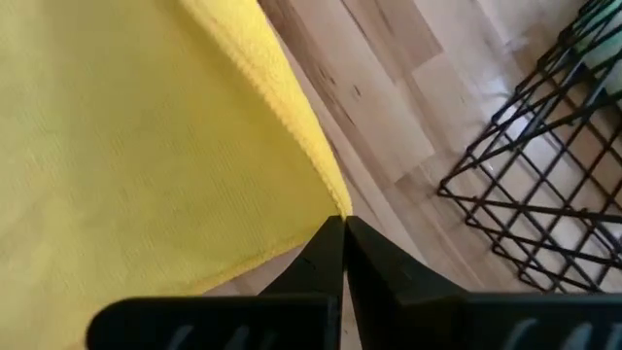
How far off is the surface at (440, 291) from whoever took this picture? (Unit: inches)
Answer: 2.3 in
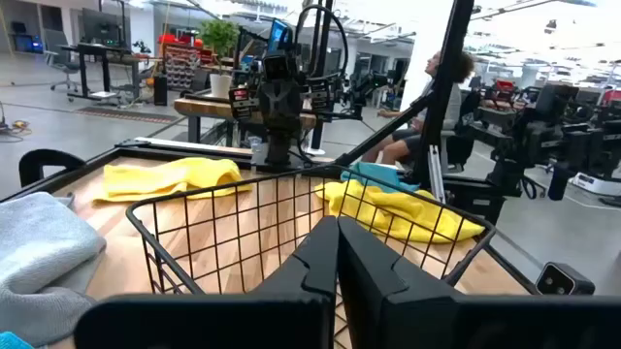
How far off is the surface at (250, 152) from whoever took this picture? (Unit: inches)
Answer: 33.0 in
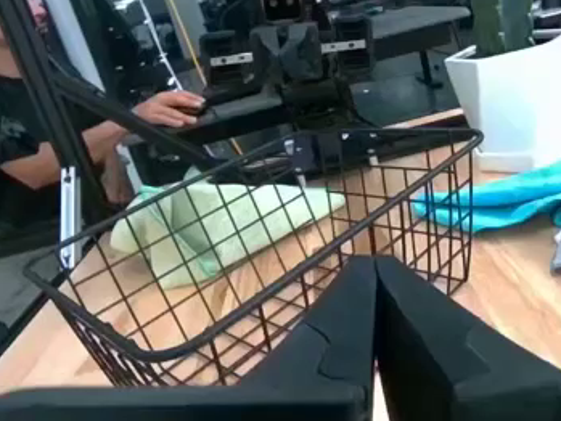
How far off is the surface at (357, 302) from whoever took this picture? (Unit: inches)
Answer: 3.2 in
